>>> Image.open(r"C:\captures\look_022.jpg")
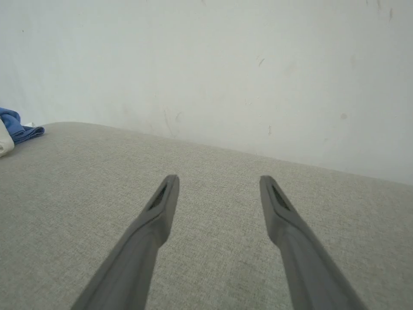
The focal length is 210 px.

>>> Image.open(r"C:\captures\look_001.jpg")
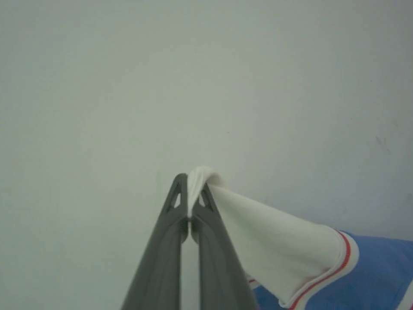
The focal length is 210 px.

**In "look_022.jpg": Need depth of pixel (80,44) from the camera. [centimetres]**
58.6 centimeters.

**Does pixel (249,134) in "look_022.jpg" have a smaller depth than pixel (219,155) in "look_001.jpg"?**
No.

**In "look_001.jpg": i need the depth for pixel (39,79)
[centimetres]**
17.8 centimeters.

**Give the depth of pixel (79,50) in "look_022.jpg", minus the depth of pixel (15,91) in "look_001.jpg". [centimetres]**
42.1 centimeters.

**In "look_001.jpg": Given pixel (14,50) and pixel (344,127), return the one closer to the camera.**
Pixel (14,50).

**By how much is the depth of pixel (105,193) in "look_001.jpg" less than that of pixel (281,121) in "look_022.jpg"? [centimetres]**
19.3 centimeters.

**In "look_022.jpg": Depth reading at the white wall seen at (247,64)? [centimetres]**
39.5 centimeters.

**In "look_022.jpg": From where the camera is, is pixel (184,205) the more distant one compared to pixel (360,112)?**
No.

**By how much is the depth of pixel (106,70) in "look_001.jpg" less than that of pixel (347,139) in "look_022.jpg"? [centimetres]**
18.6 centimeters.

